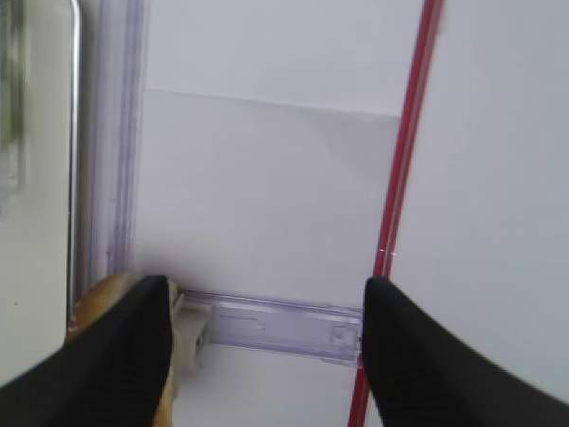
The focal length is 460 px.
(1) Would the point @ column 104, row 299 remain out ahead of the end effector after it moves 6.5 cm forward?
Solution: Yes
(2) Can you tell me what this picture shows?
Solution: It's a close view of a pale surface with clear plastic strips, a long dark red line, a rounded tan object, and two dark gripper fingers at the bottom edge.
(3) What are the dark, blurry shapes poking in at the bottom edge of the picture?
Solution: They look like the two fingers of the gripper.
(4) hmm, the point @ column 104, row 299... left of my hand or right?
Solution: Left
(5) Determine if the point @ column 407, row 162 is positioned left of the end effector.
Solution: No
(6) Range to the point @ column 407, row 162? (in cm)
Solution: ~27.3 cm
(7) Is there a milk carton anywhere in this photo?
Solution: No, there isn't.
